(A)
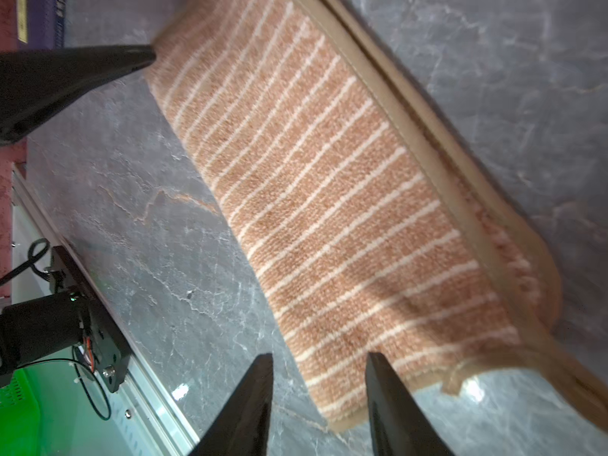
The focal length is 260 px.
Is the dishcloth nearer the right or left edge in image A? right
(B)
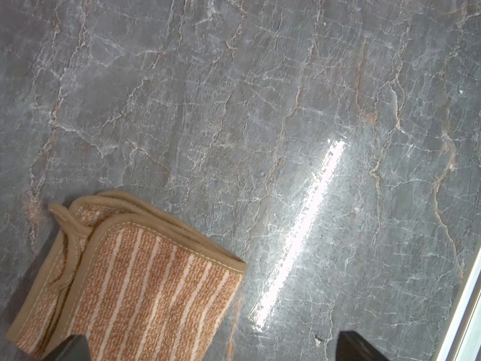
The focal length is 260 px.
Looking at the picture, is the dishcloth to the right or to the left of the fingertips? left
